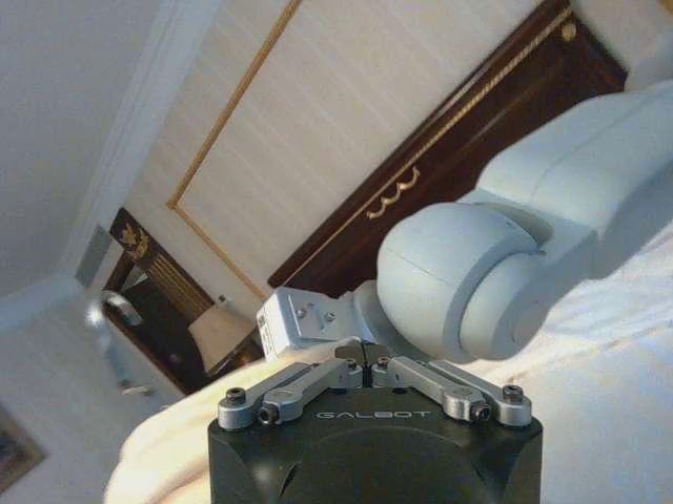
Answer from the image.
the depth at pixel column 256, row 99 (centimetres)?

Roughly 203 centimetres.

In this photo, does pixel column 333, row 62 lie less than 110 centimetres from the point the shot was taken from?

No.

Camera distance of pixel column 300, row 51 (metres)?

Roughly 1.83 metres.

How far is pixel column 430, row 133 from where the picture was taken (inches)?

Roughly 68 inches.

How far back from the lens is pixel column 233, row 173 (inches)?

Roughly 91 inches.

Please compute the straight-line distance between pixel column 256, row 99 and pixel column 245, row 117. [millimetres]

Roughly 120 millimetres.

